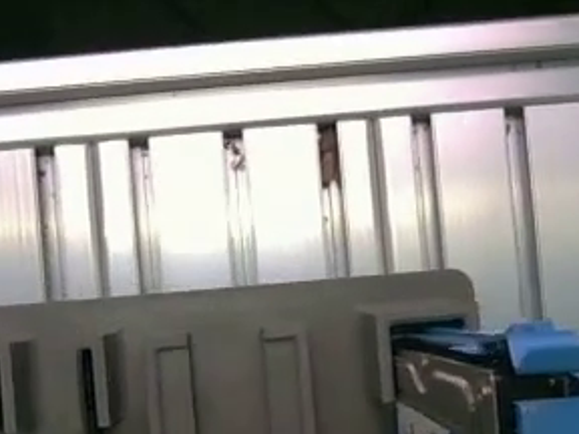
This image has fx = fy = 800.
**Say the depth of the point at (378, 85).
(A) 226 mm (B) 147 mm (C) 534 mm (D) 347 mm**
D

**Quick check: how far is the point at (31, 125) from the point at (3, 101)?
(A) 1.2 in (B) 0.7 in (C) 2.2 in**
B

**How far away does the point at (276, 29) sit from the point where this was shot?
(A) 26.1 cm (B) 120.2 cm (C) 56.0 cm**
B

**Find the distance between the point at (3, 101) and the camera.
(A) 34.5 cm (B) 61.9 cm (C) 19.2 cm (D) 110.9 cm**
A

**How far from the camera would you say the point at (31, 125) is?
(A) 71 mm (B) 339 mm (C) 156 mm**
B

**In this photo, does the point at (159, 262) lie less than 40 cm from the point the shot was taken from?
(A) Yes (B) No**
A

